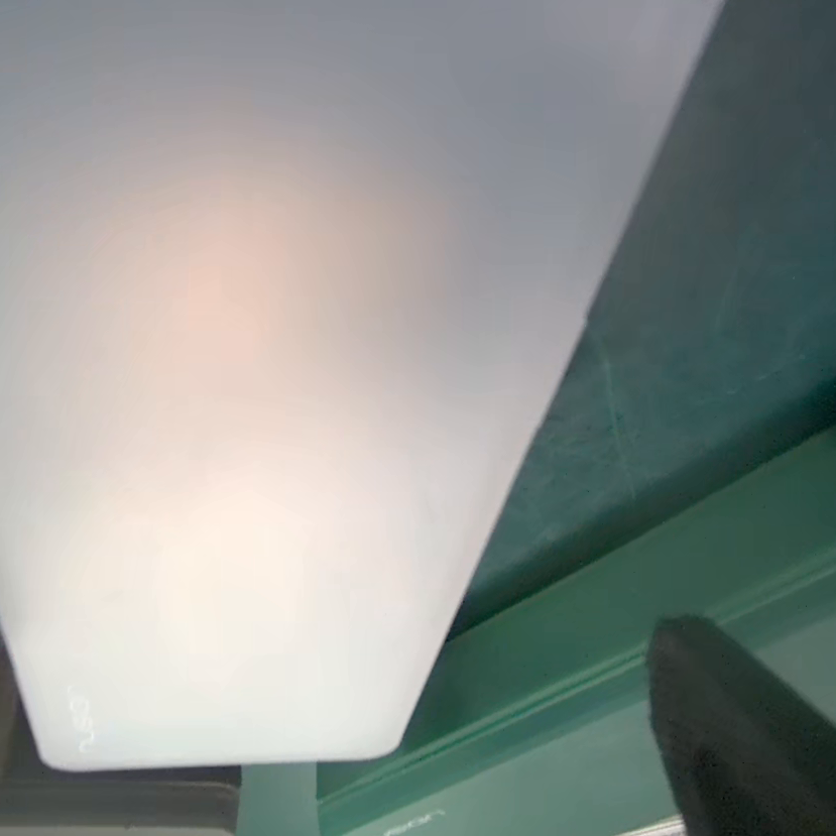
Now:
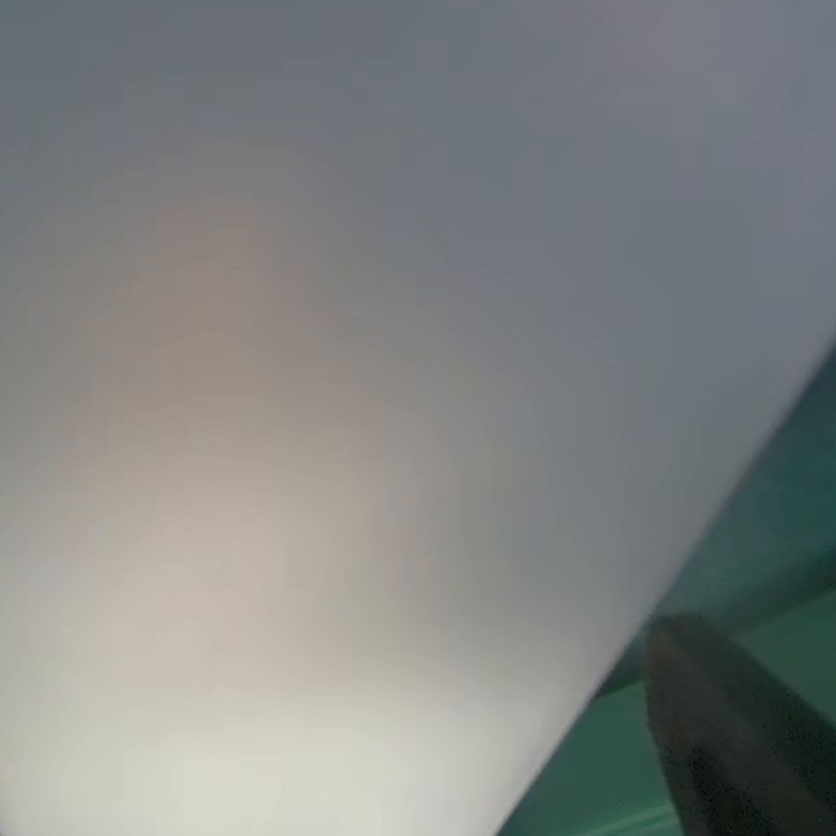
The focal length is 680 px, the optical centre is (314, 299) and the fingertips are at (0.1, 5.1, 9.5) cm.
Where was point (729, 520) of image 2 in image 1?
[632, 414]
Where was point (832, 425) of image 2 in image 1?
[712, 325]
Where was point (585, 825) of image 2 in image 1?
[517, 695]
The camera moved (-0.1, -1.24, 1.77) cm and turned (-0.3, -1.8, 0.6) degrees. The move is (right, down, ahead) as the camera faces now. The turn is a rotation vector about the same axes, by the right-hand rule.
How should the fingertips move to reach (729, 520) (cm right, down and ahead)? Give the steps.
Same point in image 1: (632, 414)
Lens distortion: small
Corrected for the turn = (632, 414) rotated by (0.3, 1.8, -0.6) degrees = (659, 409)
Parallax in y = 409 - 520 = -111 px
Pixels from centre = 409 - 299 = 110 px
Depth = (focal length * move down - pixels from centre * move ahead) / parallax = (680 * (-1.24) - 110 * 1.77) / (-111) = (-843.2 - 194.7) / (-111) = -1037.9 / (-111) = 9.4 cm
Right of the camera = (x - centre x) * depth / focal length = (729 - 314) * 9.4 / 680 = 5.7 cm
Down from the camera = (y - centre y) * depth / focal length = (520 - 299) * 9.4 / 680 = 3.1 cm
From the fingertips = (right, down, depth) - fingertips = (5.7, 3.1, 9.4) - (0.1, 5.1, 9.5) = (5.6, -2.0, -0.1) cm
Between the fingers? no
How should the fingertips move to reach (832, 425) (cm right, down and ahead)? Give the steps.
Same point in image 1: (712, 325)
Lens distortion: small
Corrected for the turn = (712, 325) rotated by (0.3, 1.8, -0.6) degrees = (741, 318)
Parallax in y = 318 - 425 = -107 px
Pixels from centre = 318 - 299 = 19 px
Depth = (focal length * move down - pixels from centre * move ahead) / parallax = (680 * (-1.24) - 19 * 1.77) / (-107) = (-843.2 - 33.63) / (-107) = -876.83 / (-107) = 8.2 cm
Right of the camera = (x - centre x) * depth / focal length = (832 - 314) * 8.2 / 680 = 6.2 cm
Down from the camera = (y - centre y) * depth / focal length = (425 - 299) * 8.2 / 680 = 1.5 cm
From the fingertips = (right, down, depth) - fingertips = (6.2, 1.5, 8.2) - (0.1, 5.1, 9.5) = (6.1, -3.6, -1.3) cm
Between the fingers? no
